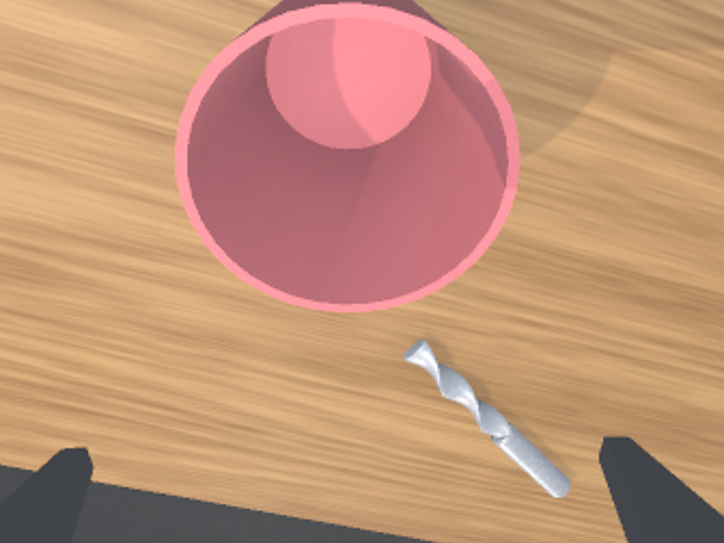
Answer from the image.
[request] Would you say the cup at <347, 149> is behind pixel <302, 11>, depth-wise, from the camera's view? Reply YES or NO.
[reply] YES
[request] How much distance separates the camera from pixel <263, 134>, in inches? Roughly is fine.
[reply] 9 inches or so.
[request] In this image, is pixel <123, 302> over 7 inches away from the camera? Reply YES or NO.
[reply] YES
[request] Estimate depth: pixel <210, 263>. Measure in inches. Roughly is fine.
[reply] Looks like 12 inches.
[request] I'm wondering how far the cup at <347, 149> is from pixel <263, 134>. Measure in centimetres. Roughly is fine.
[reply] I get 4 centimetres.
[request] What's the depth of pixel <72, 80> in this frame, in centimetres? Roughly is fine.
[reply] 25 centimetres or so.
